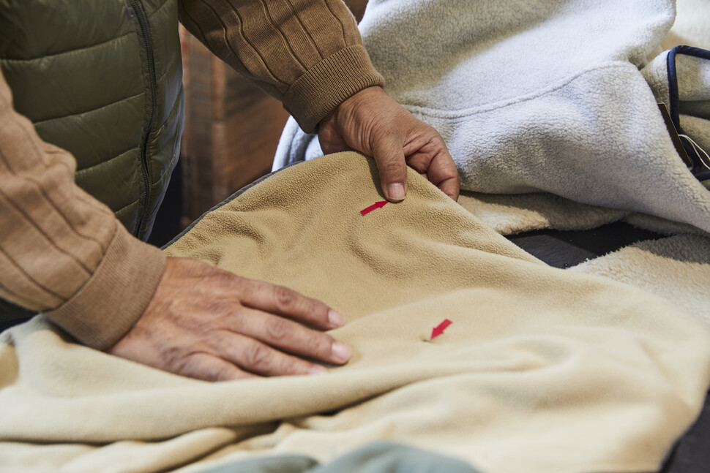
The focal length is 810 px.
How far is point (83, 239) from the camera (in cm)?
61.1
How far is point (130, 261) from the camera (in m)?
0.634
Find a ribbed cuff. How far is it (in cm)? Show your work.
Position in the image: (113, 292)
Edge pixels: (77, 338), (150, 246)
Size in the image = √((150 − 77)² + (338 − 246)²) = 117 px
True size ≈ 9.0 cm
Depth = focal length × true size / size in the image = 810 × 9.0 / 117 = 62.3 cm
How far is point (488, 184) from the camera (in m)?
0.833
